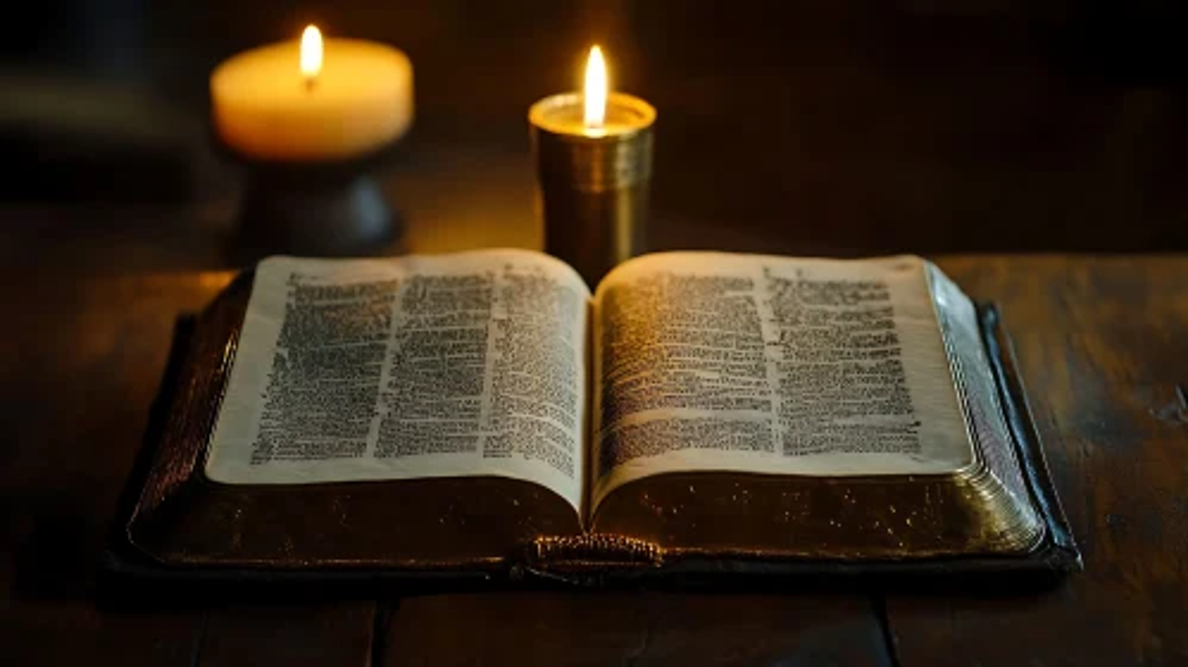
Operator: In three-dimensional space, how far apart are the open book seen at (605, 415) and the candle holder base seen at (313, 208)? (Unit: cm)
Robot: 28.1
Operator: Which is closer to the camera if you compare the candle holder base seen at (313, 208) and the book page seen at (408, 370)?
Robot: book page
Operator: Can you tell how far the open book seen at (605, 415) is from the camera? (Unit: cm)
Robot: 74.6
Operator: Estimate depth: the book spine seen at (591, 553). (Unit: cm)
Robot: 69.8
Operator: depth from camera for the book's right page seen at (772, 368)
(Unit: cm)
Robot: 76.4
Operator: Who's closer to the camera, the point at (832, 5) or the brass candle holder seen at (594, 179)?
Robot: brass candle holder seen at (594, 179)
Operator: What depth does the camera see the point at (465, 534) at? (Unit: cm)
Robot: 70.3
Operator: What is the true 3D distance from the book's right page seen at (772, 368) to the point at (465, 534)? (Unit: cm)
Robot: 13.7
